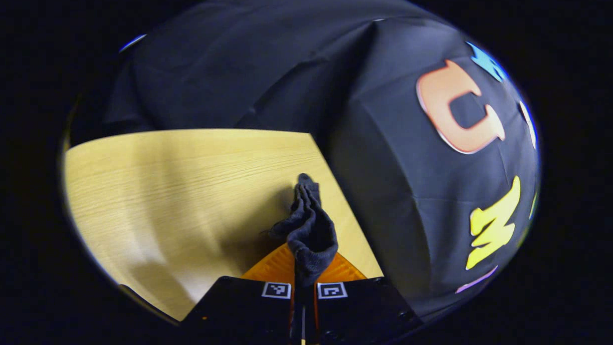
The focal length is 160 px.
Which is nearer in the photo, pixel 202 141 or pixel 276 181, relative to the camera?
pixel 202 141

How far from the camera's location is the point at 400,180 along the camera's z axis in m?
0.343

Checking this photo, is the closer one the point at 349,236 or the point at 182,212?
the point at 182,212

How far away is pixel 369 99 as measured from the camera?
341mm

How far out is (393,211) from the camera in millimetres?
365

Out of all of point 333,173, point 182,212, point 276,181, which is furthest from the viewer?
point 333,173

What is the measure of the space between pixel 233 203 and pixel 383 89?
16.77 inches

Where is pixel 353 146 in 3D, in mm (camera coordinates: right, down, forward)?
(120, -75, 388)

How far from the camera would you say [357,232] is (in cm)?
39.1

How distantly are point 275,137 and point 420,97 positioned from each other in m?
0.377

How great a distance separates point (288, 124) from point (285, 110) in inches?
2.09

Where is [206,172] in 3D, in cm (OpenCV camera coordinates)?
(-13.0, 0.0, 18.0)

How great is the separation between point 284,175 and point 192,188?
16.9 centimetres

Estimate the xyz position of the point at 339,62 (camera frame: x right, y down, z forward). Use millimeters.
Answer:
(93, -358, 348)

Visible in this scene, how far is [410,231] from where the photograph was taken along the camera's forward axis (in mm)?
343

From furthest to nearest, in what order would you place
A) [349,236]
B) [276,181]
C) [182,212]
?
1. [349,236]
2. [276,181]
3. [182,212]

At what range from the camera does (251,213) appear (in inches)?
7.98

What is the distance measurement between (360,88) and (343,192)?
324mm

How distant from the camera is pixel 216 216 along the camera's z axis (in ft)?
0.534

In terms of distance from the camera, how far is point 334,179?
43.2 cm

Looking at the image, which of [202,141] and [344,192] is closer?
[202,141]

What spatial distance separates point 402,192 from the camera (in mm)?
344

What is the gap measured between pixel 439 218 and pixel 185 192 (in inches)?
20.84
